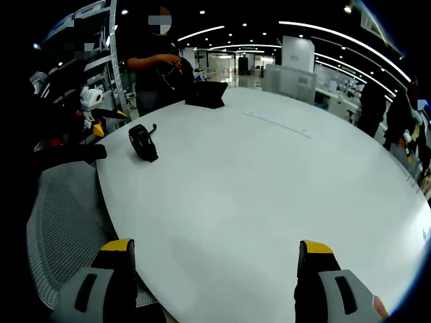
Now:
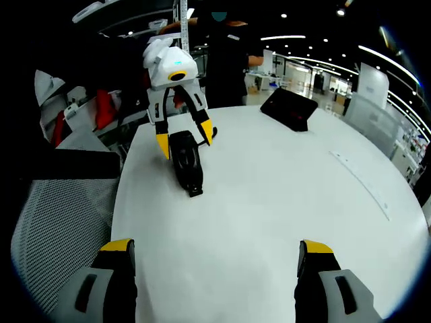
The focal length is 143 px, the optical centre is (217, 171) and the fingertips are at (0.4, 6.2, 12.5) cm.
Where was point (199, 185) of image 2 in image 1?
[154, 154]
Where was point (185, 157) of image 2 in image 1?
[142, 137]
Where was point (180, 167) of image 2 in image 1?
[140, 145]
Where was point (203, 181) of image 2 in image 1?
[156, 153]
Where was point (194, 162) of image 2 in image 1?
[148, 141]
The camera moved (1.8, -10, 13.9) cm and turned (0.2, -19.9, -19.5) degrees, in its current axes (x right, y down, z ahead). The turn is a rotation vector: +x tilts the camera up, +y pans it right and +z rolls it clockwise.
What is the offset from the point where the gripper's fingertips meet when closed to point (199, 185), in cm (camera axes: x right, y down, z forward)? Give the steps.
Match in image 1: (154, 154)
Lens distortion: too large to triangulate
Estimated depth ≈ 24.1 cm
Right of the camera ≈ -3.1 cm
Down from the camera ≈ 2.5 cm
From the fingertips = (right, down, depth) − fingertips = (-3.1, 2.5, 24.1) − (0.4, 6.2, 12.5) = (-3.5, -3.7, 11.6) cm
Between the fingers? no
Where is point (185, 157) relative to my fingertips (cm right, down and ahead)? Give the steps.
Match in image 1: (142, 137)
Lens distortion: too large to triangulate
Estimated depth ≈ 23.0 cm
Right of the camera = (x − centre x) × depth / focal length = (185 − 217) × 23.0 / 143 = -5.1 cm
Down from the camera = (y − centre y) × depth / focal length = (157 − 171) × 23.0 / 143 = -2.3 cm
From the fingertips = (right, down, depth) − fingertips = (-5.1, -2.3, 23.0) − (0.4, 6.2, 12.5) = (-5.5, -8.5, 10.5) cm
Between the fingers? no
